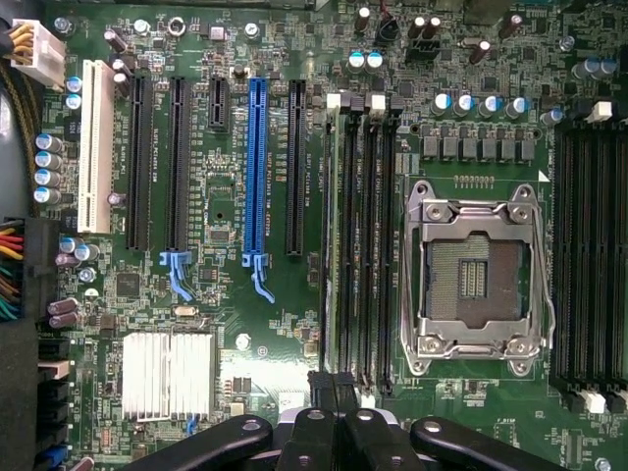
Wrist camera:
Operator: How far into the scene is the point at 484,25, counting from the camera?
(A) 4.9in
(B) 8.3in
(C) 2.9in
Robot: (B)
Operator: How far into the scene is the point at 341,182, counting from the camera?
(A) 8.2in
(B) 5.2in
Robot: (A)
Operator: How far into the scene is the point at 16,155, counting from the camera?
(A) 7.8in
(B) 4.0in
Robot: (A)
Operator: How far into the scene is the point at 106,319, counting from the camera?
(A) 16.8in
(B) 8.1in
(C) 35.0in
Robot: (B)
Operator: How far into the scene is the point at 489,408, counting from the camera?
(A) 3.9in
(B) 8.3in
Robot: (B)
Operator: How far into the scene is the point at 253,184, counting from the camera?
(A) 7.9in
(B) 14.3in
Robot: (A)
